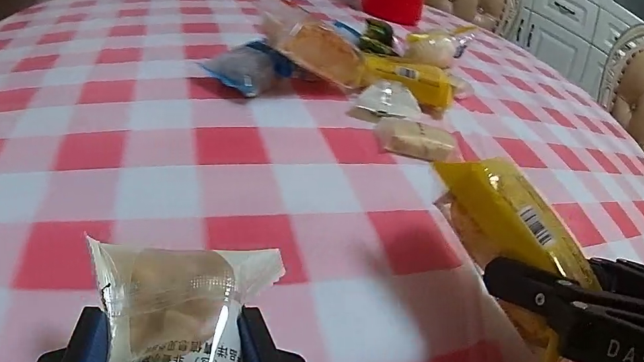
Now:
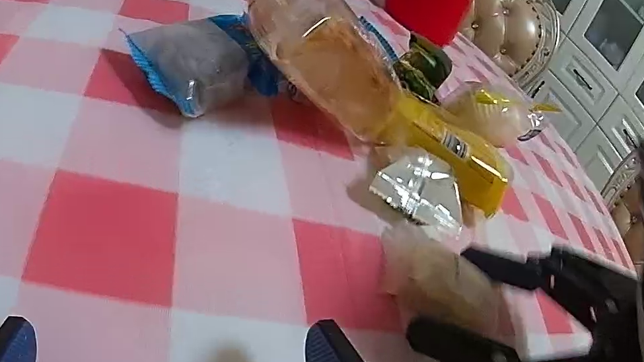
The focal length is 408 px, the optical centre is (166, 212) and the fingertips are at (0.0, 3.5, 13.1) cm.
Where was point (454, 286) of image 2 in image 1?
[420, 135]
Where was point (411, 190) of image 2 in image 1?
[382, 101]
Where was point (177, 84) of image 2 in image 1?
[239, 80]
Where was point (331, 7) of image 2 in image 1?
[307, 19]
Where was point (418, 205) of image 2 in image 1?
[388, 107]
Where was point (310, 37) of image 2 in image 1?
[297, 37]
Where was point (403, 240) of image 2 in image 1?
[383, 124]
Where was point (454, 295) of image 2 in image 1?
[421, 139]
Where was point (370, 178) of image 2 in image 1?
[361, 106]
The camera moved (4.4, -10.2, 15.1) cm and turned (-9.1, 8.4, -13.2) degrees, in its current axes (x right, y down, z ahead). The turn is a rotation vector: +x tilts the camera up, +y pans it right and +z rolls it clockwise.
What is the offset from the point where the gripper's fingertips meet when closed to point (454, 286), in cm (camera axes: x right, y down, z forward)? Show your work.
In image 1: (420, 135)
Lens distortion: too large to triangulate
Depth ~ 16.1 cm
Right of the camera ~ 14.1 cm
Down from the camera ~ 3.6 cm
From the fingertips = (right, down, depth) - fingertips = (14.1, 3.6, 16.1) - (0.0, 3.5, 13.1) = (14.1, 0.1, 3.0) cm
If I closed now, would that point be between the fingertips? no
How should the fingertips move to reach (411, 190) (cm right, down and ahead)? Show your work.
In image 1: (382, 101)
Lens distortion: too large to triangulate
Depth ~ 19.3 cm
Right of the camera ~ 13.3 cm
Down from the camera ~ -1.2 cm
From the fingertips = (right, down, depth) - fingertips = (13.3, -1.2, 19.3) - (0.0, 3.5, 13.1) = (13.3, -4.7, 6.2) cm
If I closed now, would that point be between the fingertips? no
